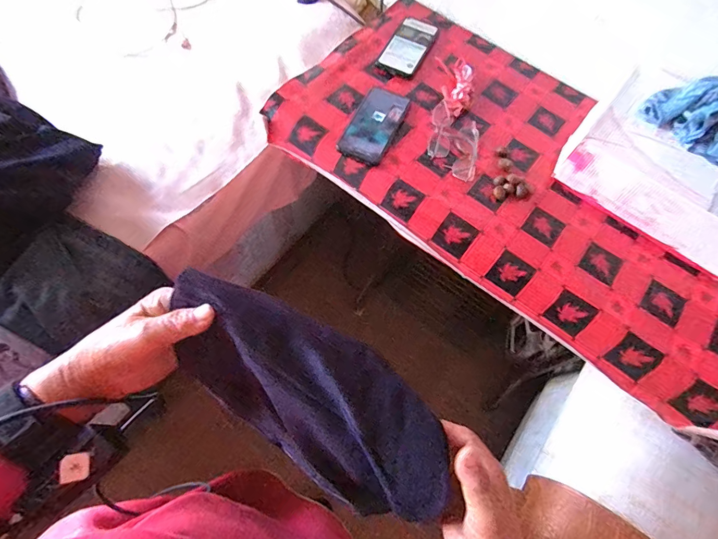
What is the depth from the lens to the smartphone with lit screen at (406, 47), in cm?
76.9
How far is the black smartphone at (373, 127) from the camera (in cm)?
68.2
